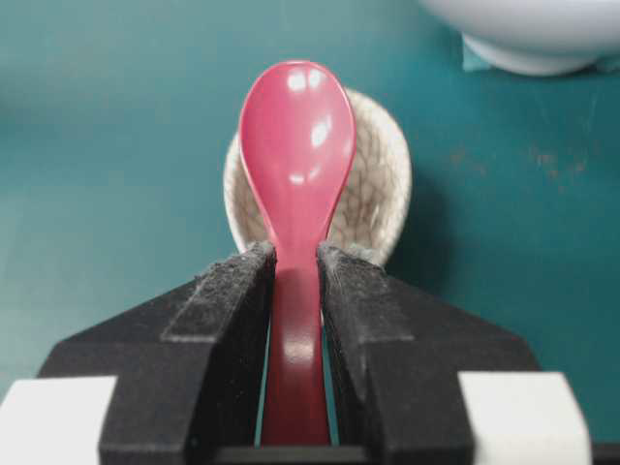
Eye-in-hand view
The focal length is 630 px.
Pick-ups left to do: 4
Q: What's the range from the camera to the spot at pixel (544, 46), in inches? No need to be exact.
A: 8 in.
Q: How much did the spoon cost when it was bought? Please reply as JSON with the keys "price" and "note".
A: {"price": null, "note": "The photo doesn't show what the spoon cost."}
Q: Camera distance of the spot at pixel (592, 110), in inches? No need to be exact.
A: 10 in.
Q: So how far is the spot at pixel (592, 110) from the speckled dish seen at (373, 207), in inches? No need to be exact.
A: 4 in.
Q: Estimate the distance that separates the spot at pixel (544, 46) and the spot at pixel (512, 293). (in inches) No need to be exact.
A: 3 in.
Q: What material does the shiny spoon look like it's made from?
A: Probably plastic
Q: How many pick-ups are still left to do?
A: 4 pick-ups
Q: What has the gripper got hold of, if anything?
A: A pink spoon
